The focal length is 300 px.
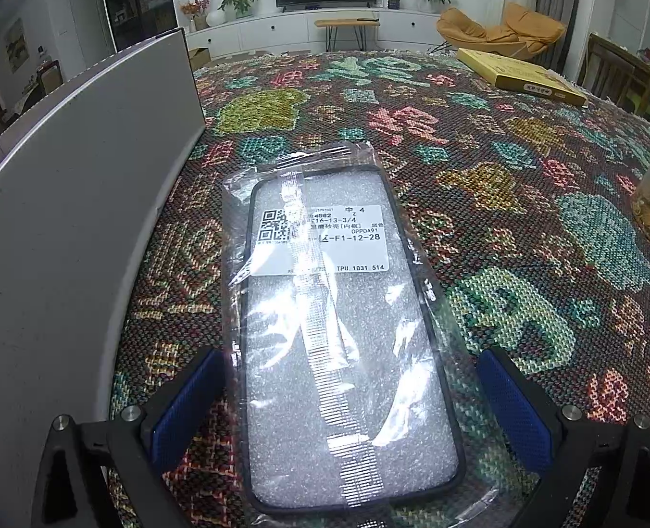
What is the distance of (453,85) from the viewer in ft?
0.922

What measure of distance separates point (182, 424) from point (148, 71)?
197 millimetres

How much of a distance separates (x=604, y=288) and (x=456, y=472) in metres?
0.138

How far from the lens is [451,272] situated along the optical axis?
0.438 ft

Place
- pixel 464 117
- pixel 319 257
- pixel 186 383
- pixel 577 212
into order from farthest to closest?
pixel 464 117 → pixel 577 212 → pixel 319 257 → pixel 186 383

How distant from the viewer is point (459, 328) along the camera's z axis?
117 millimetres

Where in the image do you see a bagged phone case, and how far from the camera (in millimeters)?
[340, 327], 110 millimeters

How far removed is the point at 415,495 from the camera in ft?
0.246

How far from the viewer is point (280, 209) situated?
0.485ft

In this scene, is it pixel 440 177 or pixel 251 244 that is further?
pixel 440 177

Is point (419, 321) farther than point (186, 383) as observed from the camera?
Yes

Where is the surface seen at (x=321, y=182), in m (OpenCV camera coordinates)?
(-0.002, -0.044, 0.157)

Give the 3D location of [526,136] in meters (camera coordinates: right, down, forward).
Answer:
(0.185, -0.121, 0.212)

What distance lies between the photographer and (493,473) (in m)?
0.078

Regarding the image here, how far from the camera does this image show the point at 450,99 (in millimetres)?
254

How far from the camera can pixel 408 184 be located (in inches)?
6.79

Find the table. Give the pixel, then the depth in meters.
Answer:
(513,202), 0.160 meters

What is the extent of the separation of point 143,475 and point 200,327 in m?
0.086

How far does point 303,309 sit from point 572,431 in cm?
10.3
